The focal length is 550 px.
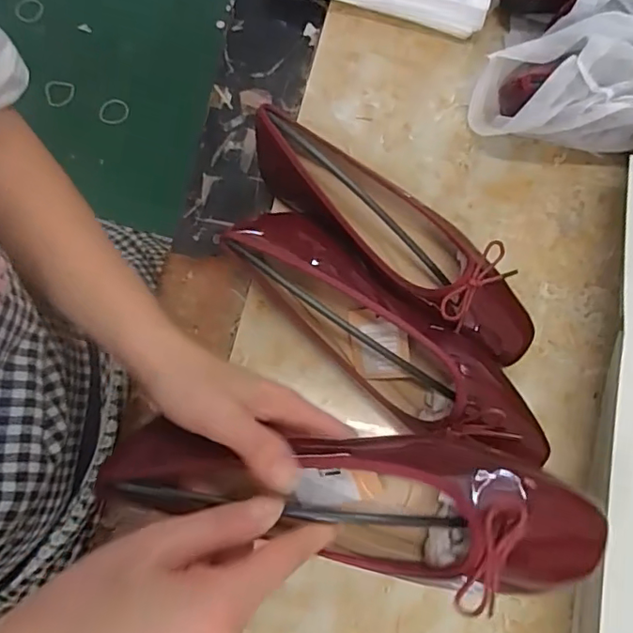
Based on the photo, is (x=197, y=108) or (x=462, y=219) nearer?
(x=462, y=219)

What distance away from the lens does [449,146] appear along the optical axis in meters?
0.470

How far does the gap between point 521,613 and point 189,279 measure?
13.90 inches

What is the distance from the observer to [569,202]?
45.5cm

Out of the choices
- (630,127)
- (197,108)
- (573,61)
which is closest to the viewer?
(573,61)

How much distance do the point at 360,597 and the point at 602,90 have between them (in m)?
0.401

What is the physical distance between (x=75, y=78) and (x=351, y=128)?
1205mm

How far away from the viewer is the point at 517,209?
0.455 meters

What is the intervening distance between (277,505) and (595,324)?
0.992 feet

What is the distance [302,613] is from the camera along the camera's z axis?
1.271 ft

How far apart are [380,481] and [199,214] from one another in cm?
27.8

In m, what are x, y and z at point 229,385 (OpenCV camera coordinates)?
(-0.048, 0.038, 0.301)

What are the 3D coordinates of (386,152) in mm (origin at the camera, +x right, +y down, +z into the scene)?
(60, -141, 473)

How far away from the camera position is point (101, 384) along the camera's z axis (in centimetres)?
42.2

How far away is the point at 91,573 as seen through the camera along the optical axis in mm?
225

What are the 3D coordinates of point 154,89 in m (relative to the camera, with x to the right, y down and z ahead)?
(-0.437, -0.611, 1.476)

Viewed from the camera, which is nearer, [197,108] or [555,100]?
[555,100]

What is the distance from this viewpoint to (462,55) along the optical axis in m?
0.495

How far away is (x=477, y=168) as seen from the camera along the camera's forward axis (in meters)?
0.464

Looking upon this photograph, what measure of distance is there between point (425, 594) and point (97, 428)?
0.270 metres

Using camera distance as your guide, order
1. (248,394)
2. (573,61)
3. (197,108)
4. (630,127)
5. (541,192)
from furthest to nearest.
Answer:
(197,108)
(541,192)
(630,127)
(573,61)
(248,394)

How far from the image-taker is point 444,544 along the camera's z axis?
0.293 meters

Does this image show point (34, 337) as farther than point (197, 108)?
No
